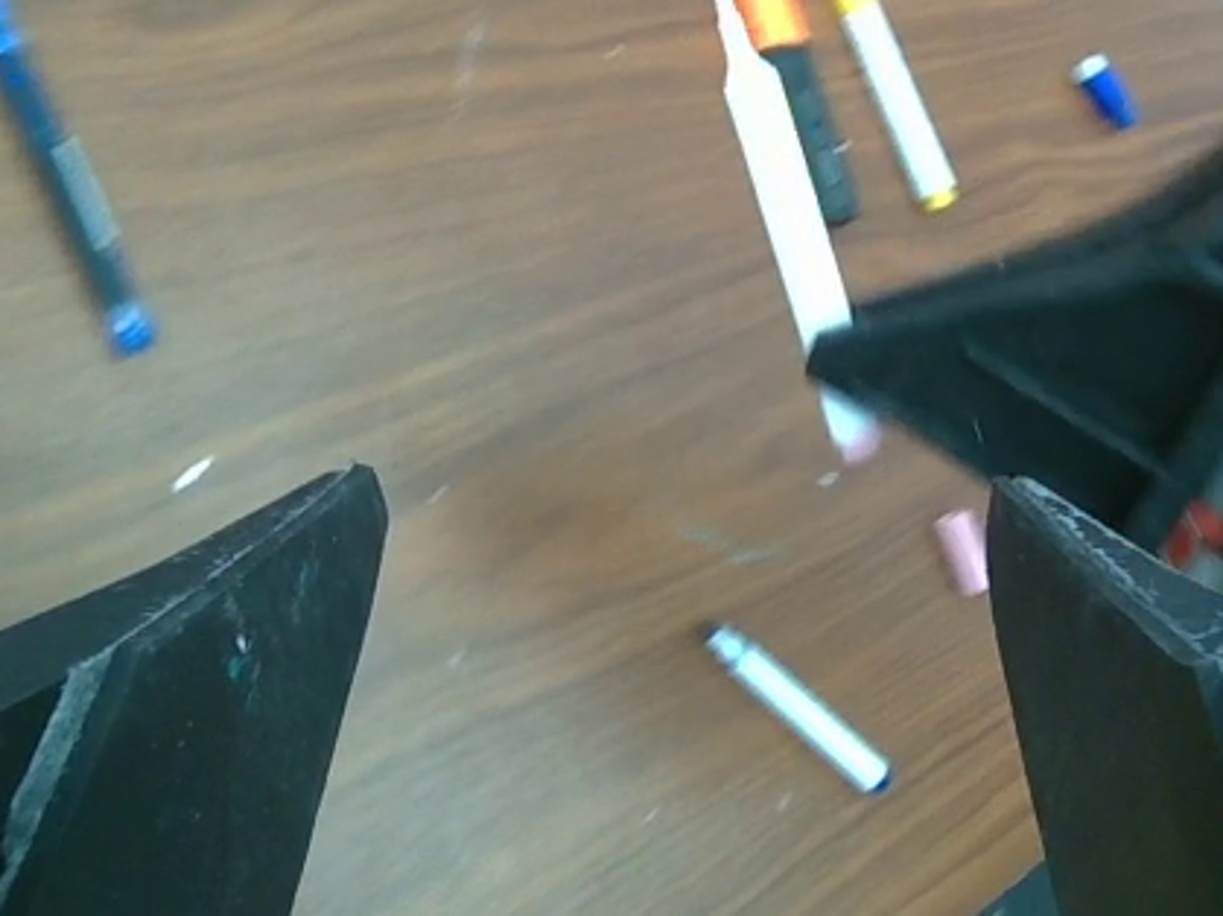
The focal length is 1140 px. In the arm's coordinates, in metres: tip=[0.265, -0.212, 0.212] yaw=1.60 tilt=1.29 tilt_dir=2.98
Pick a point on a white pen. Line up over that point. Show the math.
White pen: pixel (777, 689)
Going straight down, the gripper lands at: (305, 650)
Offset right in the picture ≈ 0.149 m
Offset up in the picture ≈ -0.005 m
Picture right, in the arm's axes = (cos(yaw), sin(yaw)) = (cos(1.60), sin(1.60)) = (-0.029, 1.000)
Picture up, in the arm's axes = (-sin(yaw), cos(yaw)) = (-1.000, -0.029)
Move = offset right × picture right + offset up × picture up = 0.149 × (-0.029, 1.000) + (-0.005) × (-1.000, -0.029) = (0.001, 0.149) m
Target = tip + move = (0.265, -0.212) + (0.001, 0.149) = (0.266, -0.063) m
Distance to move = √(0.001² + 0.149²) = 0.149 m
Lined up before the move (within 0.02 m)? 0.149 ≥ 0.02, so no
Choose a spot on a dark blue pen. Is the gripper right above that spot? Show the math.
Dark blue pen: pixel (59, 156)
Going straight down, the gripper lands at: (305, 650)
Offset right in the picture ≈ -0.083 m
Offset up in the picture ≈ 0.119 m
Picture right, in the arm's axes = (cos(yaw), sin(yaw)) = (cos(1.60), sin(1.60)) = (-0.029, 1.000)
Picture up, in the arm's axes = (-sin(yaw), cos(yaw)) = (-1.000, -0.029)
Move = offset right × picture right + offset up × picture up = -0.083 × (-0.029, 1.000) + 0.119 × (-1.000, -0.029) = (-0.117, -0.086) m
Target = tip + move = (0.265, -0.212) + (-0.117, -0.086) = (0.148, -0.298) m
Distance to move = √((-0.117)² + (-0.086)²) = 0.145 m
Lined up (within 0.02 m)? 0.145 ≥ 0.02, so no
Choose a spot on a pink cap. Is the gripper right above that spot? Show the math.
Pink cap: pixel (961, 535)
Going straight down, the gripper lands at: (305, 650)
Offset right in the picture ≈ 0.235 m
Offset up in the picture ≈ 0.055 m
Picture right, in the arm's axes = (cos(yaw), sin(yaw)) = (cos(1.60), sin(1.60)) = (-0.029, 1.000)
Picture up, in the arm's axes = (-sin(yaw), cos(yaw)) = (-1.000, -0.029)
Move = offset right × picture right + offset up × picture up = 0.235 × (-0.029, 1.000) + 0.055 × (-1.000, -0.029) = (-0.062, 0.233) m
Target = tip + move = (0.265, -0.212) + (-0.062, 0.233) = (0.203, 0.021) m
Distance to move = √((-0.062)² + 0.233²) = 0.241 m
Lined up (within 0.02 m)? 0.241 ≥ 0.02, so no
